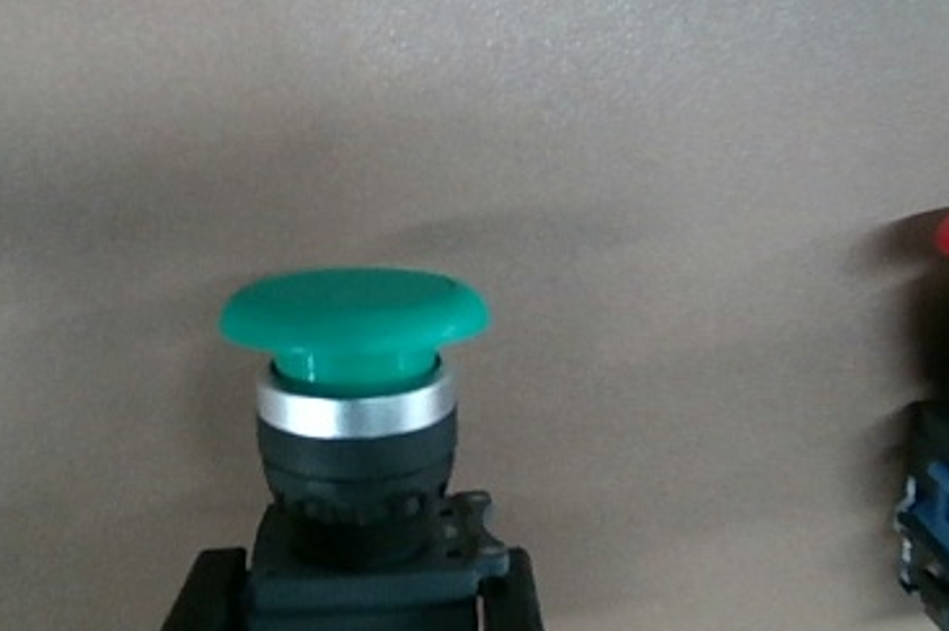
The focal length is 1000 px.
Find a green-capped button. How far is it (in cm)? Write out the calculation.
Location: (345, 329)
Edges: (223, 332), (479, 332)
Size in the image = 479 - 223 = 256 px
Physical size ≈ 3.6 cm
Distance from the camera = focal length · physical size / size in the image = 1000 · 3.6 / 256 = 14.1 cm
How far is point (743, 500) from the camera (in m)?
0.190
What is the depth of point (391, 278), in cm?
15.5
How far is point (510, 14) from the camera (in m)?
0.172
